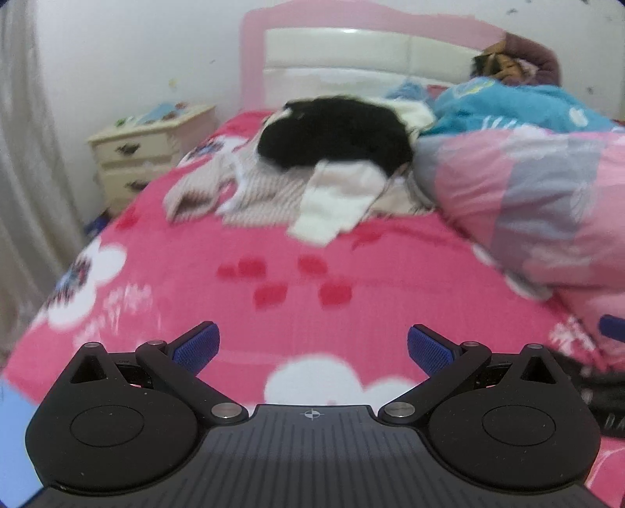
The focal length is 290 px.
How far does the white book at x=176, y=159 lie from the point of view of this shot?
Not found
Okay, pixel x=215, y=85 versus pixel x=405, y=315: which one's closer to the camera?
Pixel x=405, y=315
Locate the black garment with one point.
x=335, y=132
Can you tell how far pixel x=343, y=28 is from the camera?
93.7cm
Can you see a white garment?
Yes
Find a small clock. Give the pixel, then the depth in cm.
Small clock not found
